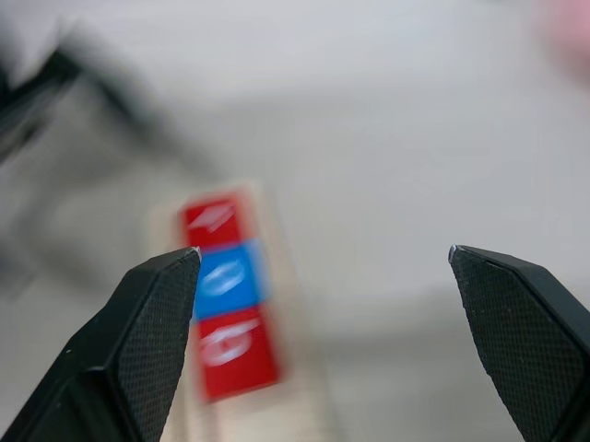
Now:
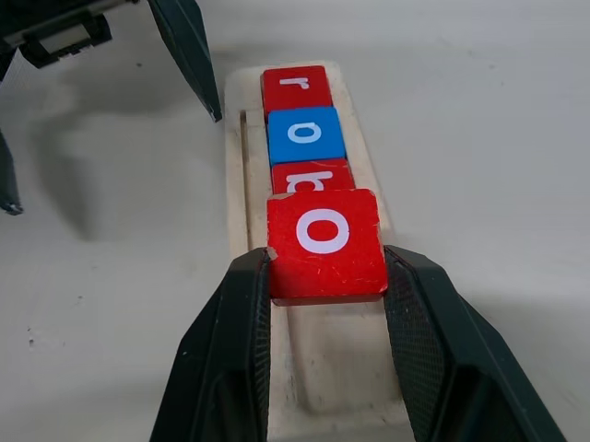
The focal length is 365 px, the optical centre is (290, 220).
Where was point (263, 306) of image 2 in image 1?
on the gripper
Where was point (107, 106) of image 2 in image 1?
[18, 263]
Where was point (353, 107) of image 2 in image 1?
[257, 230]
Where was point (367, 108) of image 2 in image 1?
[269, 230]
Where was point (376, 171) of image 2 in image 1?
[282, 300]
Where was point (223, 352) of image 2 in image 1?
on the gripper
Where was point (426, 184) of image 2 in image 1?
[327, 307]
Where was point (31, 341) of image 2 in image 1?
out of view
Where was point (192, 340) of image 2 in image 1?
on the gripper
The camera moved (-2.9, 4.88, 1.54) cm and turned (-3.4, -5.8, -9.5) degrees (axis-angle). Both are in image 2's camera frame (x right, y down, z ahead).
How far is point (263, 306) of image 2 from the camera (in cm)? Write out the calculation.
In image 1: it moves with the camera, so can't triangulate
Depth by eye: about 7.6 cm
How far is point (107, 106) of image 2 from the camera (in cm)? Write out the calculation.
In image 1: (18, 263)
Lens distortion: small
Corrected for the turn = (18, 263) rotated by (3.4, 5.8, 9.5) degrees = (71, 200)
Shift in y = 200 - 106 = 94 px
Pixels from centre = 200 - 220 = -20 px
Depth = (focal length * move down - pixels from centre * move ahead) / shift = (365 * 4.88 - (-20) * 1.54) / 94 = (1781.2 - (-30.8)) / 94 = 1812 / 94 = 19.3 cm
